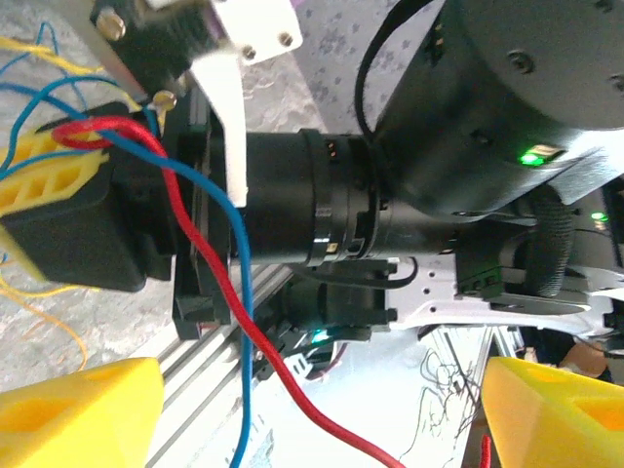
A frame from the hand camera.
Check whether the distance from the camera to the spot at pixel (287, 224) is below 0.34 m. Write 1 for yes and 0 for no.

1

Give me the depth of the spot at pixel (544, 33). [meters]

0.090 m.

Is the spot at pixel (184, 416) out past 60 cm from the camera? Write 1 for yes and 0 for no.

0

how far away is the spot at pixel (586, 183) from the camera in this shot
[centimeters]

13.0 cm.

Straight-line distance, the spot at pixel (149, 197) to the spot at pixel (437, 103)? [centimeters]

9.5 cm.

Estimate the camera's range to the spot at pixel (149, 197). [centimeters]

12.8 cm.

